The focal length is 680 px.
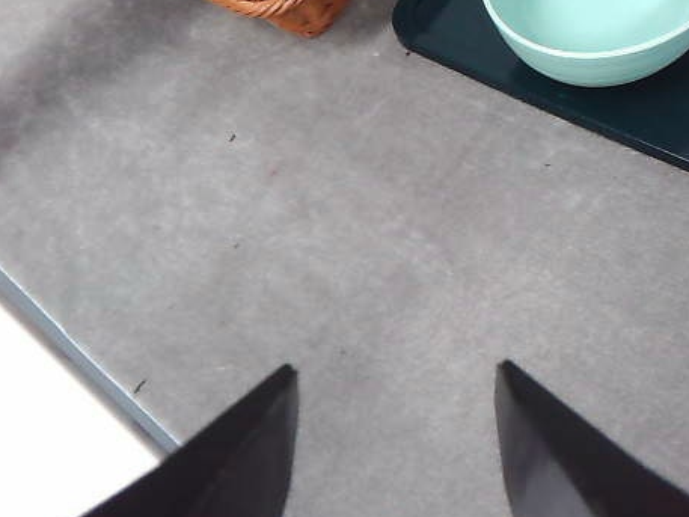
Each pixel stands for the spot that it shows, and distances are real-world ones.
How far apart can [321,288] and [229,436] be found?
270mm

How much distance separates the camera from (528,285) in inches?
12.88

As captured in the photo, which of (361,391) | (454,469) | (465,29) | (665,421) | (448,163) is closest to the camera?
(665,421)

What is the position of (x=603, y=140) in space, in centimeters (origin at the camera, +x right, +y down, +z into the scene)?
(13.5, -6.1, 34.3)

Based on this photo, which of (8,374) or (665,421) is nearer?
(665,421)

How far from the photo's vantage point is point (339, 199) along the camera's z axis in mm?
385

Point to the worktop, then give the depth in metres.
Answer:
[352, 241], 0.371 metres

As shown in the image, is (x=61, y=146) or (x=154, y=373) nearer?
(x=154, y=373)

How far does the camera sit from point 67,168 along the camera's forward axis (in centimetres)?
47.3

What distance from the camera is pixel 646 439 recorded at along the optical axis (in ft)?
0.932

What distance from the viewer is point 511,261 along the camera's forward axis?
1.097ft

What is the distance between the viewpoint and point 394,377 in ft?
1.094

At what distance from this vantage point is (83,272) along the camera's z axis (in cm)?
43.1

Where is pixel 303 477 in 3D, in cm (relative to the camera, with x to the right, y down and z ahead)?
(-1.9, 10.4, 33.2)

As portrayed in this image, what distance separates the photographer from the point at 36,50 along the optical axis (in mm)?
536

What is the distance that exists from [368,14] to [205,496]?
39.9 cm

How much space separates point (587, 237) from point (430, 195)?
86 mm

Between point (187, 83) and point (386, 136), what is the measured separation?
15.7 centimetres
